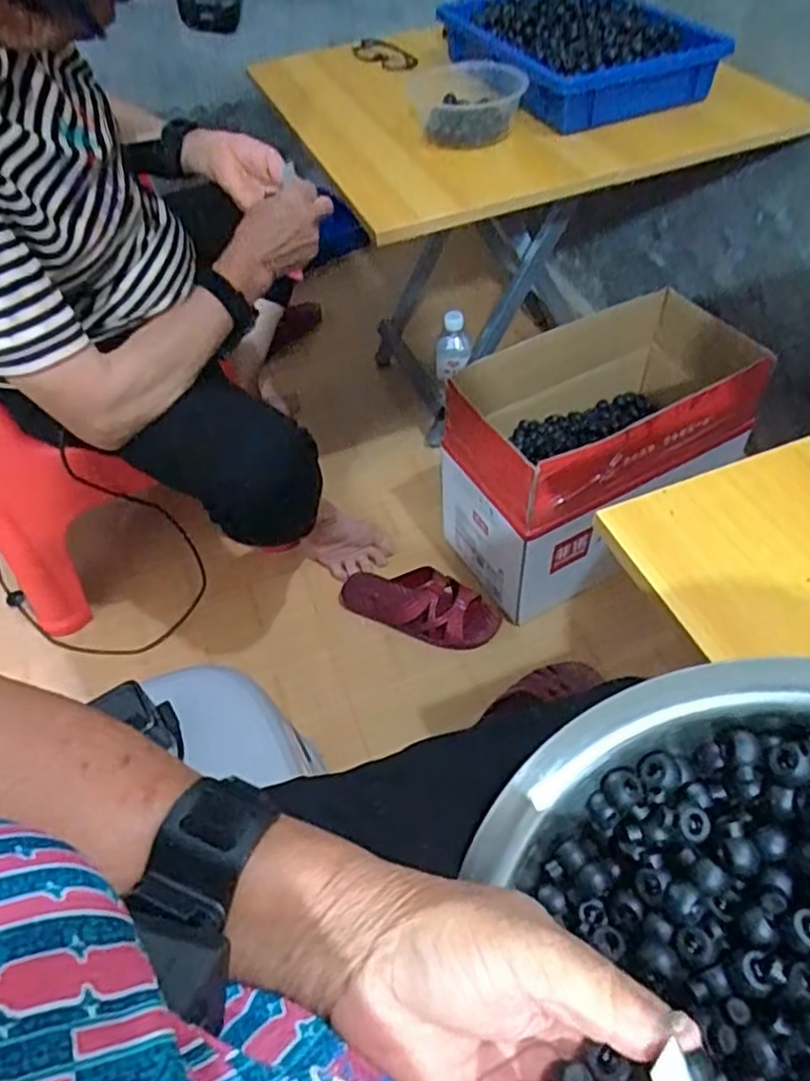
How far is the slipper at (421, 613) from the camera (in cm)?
102.4
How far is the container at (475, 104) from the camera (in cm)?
90.1
